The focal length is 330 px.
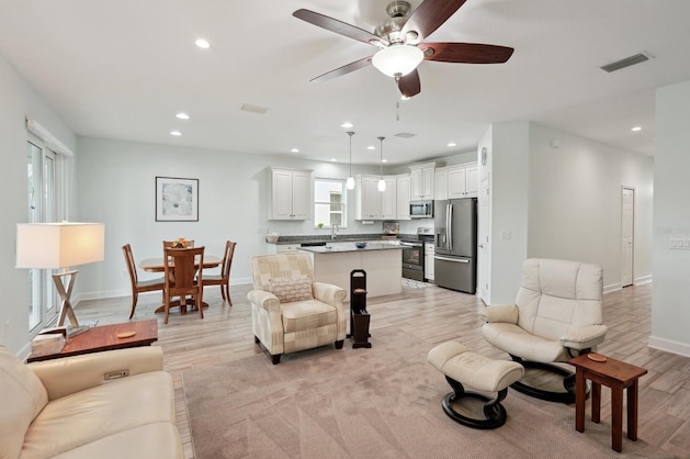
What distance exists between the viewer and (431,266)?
7.09 m

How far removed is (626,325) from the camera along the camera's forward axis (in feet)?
14.2

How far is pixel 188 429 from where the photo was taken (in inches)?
85.6

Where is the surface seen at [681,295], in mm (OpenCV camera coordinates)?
(3478, 685, 3438)

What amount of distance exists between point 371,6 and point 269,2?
26.0 inches

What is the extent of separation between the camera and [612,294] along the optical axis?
603 centimetres

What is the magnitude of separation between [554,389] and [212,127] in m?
5.24

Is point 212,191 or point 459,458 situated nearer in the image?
point 459,458

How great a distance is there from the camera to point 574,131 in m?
5.20

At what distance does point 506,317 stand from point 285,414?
6.68 feet

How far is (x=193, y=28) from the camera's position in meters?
2.42

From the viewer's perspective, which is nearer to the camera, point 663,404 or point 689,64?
point 663,404

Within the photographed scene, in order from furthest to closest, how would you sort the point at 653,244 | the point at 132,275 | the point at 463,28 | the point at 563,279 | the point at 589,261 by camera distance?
1. the point at 589,261
2. the point at 132,275
3. the point at 653,244
4. the point at 563,279
5. the point at 463,28

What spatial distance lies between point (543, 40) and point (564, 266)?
6.10ft

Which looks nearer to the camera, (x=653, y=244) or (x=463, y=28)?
(x=463, y=28)

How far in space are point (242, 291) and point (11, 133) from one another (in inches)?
159

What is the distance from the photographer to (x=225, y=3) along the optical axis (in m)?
2.16

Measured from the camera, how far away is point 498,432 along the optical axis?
2.13m

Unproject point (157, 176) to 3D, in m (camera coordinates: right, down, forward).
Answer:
(-3.52, -1.00, 6.22)

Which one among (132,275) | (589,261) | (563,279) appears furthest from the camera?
(589,261)

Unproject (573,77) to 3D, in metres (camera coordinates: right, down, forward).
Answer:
(2.24, -1.49, 3.27)

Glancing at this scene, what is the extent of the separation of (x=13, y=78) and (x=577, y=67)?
203 inches

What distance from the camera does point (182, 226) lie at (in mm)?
6459
